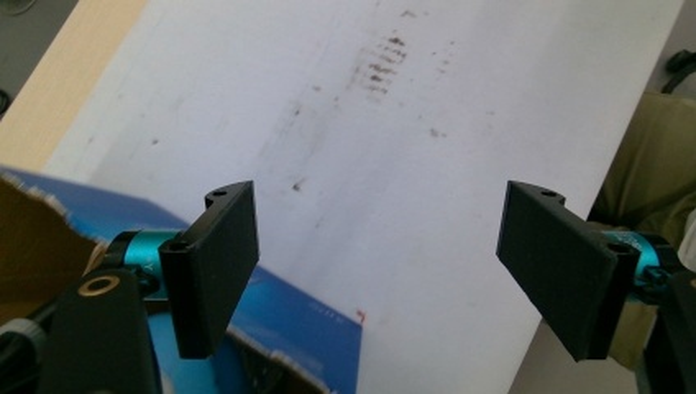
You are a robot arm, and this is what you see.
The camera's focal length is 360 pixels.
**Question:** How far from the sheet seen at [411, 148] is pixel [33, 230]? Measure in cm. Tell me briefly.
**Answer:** Pixel [33, 230] and the sheet seen at [411, 148] are 30.4 cm apart.

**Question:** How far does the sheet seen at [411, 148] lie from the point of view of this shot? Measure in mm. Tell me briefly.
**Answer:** From where the picture was taken, the sheet seen at [411, 148] is about 339 mm away.

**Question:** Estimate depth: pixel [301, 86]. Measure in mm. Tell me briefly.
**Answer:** Pixel [301, 86] lies at roughly 355 mm from the camera.

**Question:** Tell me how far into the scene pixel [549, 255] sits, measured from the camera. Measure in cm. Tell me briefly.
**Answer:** Pixel [549, 255] sits 8.7 cm from the camera.

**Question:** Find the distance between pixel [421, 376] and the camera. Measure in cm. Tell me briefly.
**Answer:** The z-distance from the camera to pixel [421, 376] is 30.9 cm.

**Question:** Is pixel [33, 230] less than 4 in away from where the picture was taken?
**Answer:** no

